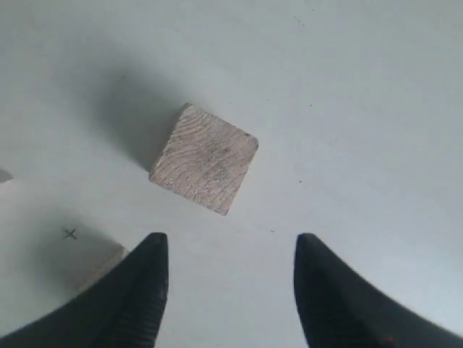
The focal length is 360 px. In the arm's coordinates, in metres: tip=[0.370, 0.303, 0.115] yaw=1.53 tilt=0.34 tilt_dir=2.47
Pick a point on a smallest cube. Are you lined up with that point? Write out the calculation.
Smallest cube: at (203, 162)
Where the gripper would land: (197, 204)
Gap right in the picture ≈ 0.003 m
Gap up in the picture ≈ 0.023 m
Picture right, in the arm's axes = (cos(yaw), sin(yaw)) = (cos(1.53), sin(1.53)) = (0.041, 0.999)
Picture up, in the arm's axes = (-sin(yaw), cos(yaw)) = (-0.999, 0.041)
Move = gap right × picture right + gap up × picture up = 0.003 × (0.041, 0.999) + 0.023 × (-0.999, 0.041) = (-0.023, 0.004) m
Target = tip + move = (0.370, 0.303) + (-0.023, 0.004) = (0.347, 0.307) m
Distance to move = √((-0.023)² + 0.004²) = 0.023 m
Lined up (within 0.02 m)? 0.023 ≥ 0.02, so no
